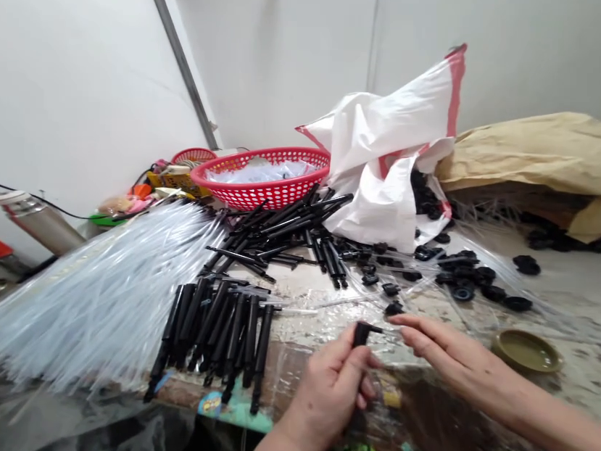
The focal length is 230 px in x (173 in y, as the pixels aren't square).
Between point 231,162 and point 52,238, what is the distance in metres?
0.566

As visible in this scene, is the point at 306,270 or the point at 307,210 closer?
the point at 306,270

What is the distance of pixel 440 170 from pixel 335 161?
0.271 meters

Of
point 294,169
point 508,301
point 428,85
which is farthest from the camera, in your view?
point 294,169

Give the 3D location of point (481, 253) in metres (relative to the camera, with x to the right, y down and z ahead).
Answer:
(0.359, 0.073, 0.489)

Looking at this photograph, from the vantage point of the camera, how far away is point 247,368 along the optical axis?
0.976 feet

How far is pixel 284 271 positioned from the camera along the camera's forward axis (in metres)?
0.462

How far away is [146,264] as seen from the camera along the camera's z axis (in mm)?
423

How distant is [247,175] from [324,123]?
0.299 metres

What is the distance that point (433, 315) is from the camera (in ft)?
1.219

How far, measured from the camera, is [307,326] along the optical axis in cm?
35.7

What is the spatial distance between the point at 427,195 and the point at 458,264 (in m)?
0.240

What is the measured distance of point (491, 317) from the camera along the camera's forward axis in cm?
36.7

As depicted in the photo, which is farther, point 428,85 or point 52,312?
point 428,85

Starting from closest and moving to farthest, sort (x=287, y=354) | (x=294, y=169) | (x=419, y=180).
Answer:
(x=287, y=354), (x=419, y=180), (x=294, y=169)

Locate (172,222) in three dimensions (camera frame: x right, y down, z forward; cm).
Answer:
(-30.5, -0.9, 52.8)

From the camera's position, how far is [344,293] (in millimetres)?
408

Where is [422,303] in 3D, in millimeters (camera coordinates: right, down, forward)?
(194, 165, 390)

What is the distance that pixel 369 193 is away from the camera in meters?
0.444

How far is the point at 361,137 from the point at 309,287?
43.1 cm

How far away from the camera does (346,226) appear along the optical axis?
0.493m

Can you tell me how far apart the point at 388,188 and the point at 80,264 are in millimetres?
599

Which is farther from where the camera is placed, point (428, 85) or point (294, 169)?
point (294, 169)
